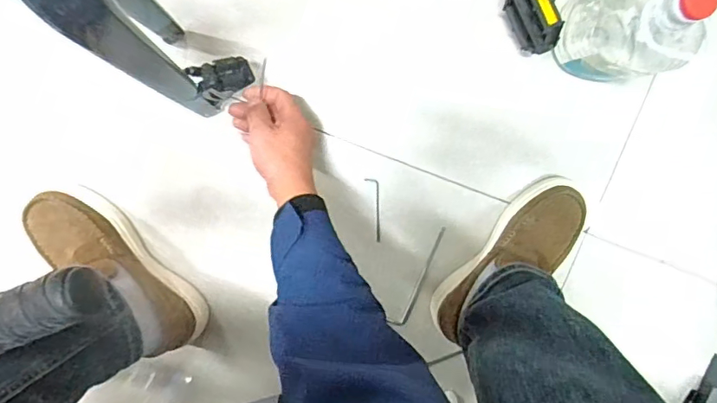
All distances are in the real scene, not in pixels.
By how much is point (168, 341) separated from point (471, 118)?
500 mm

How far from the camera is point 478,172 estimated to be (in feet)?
2.346

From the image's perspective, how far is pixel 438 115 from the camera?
717 millimetres

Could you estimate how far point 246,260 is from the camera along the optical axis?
75.1cm

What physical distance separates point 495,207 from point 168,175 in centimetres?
45.2

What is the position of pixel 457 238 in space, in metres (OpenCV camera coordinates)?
(0.145, 0.053, 0.730)

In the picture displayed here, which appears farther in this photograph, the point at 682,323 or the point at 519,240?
the point at 682,323

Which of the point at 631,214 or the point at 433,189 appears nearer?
the point at 433,189

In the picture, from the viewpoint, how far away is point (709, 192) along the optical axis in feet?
2.437

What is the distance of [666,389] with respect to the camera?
798 millimetres

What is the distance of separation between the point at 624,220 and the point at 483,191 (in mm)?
392

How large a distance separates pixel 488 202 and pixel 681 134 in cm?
37.1

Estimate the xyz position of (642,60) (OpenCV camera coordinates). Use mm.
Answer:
(377, -188, 642)

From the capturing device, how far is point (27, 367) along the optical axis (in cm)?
50.5

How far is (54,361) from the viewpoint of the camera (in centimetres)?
52.9

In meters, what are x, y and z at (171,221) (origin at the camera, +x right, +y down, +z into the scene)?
(-0.252, 0.027, 0.719)

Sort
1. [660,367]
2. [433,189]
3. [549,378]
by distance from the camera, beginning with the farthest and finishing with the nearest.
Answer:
[660,367] > [433,189] > [549,378]

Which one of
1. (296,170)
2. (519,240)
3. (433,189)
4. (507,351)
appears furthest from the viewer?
(433,189)

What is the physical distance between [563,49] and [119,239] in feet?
2.084

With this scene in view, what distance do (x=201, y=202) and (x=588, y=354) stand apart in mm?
524

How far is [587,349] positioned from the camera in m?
0.392

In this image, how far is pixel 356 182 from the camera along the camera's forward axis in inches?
28.15

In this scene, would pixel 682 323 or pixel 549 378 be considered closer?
pixel 549 378
